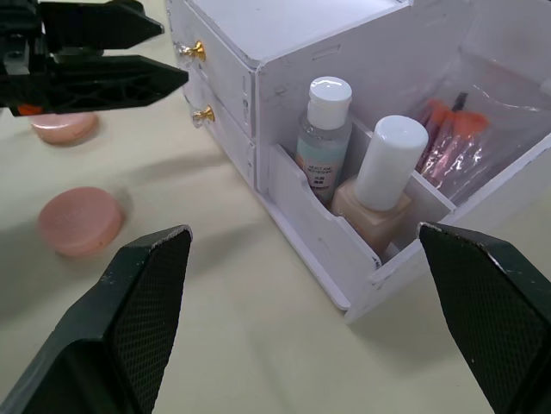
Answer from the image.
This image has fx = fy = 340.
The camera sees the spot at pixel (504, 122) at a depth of 246 millimeters.
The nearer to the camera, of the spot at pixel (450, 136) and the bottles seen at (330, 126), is the bottles seen at (330, 126).
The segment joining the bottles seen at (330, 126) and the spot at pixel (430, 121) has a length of 128 millimeters.
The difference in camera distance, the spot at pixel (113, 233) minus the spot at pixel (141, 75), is 60 millimeters.
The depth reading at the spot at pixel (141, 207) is 261 millimeters.
